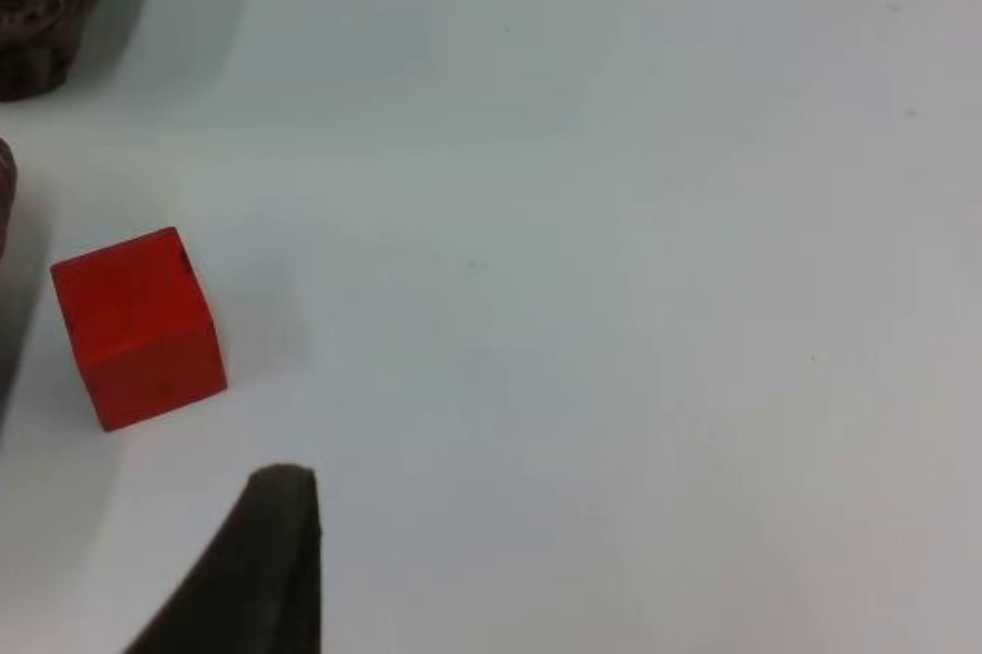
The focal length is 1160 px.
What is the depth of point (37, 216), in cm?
51.1
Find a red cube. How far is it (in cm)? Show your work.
Pixel: (138, 327)
Opposite edges: (114, 246), (168, 411)
Span in the image = √((168 - 114)² + (411 - 246)²) = 174 px
Actual span ≈ 6.6 cm
Distance from the camera = focal length · actual span / span in the image = 1160 · 6.6 / 174 = 44.0 cm
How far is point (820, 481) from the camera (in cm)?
41.6
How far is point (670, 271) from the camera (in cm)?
47.8
